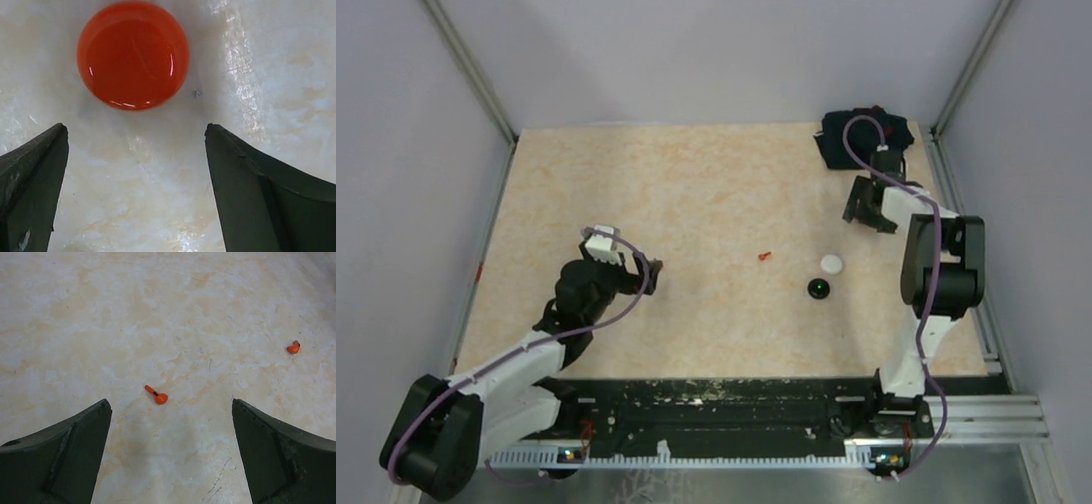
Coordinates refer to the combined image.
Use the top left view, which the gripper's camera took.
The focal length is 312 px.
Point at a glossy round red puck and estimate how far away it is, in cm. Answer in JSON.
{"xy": [133, 55], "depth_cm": 12.8}
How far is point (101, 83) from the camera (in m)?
0.133
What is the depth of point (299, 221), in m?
0.062
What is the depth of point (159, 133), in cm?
16.1
